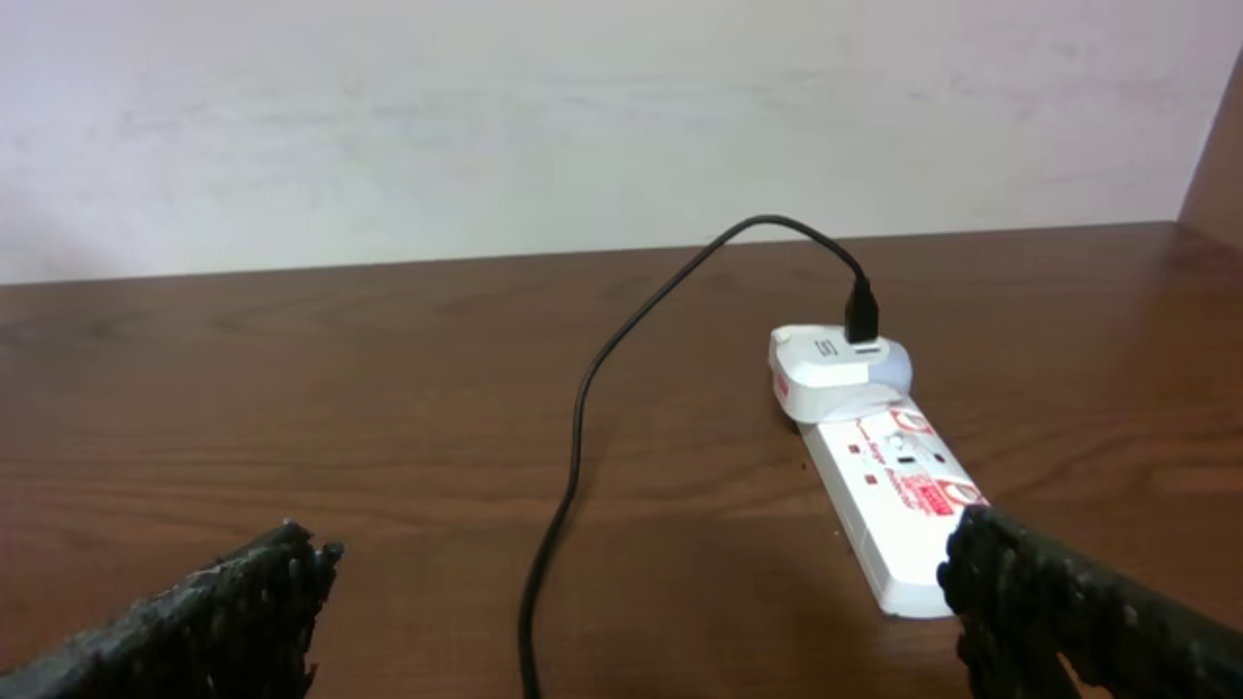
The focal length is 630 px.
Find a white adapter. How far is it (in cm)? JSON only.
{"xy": [900, 486], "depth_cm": 29.3}
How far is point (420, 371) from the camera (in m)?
0.45
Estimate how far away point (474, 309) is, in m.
0.53
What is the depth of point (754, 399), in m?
0.40
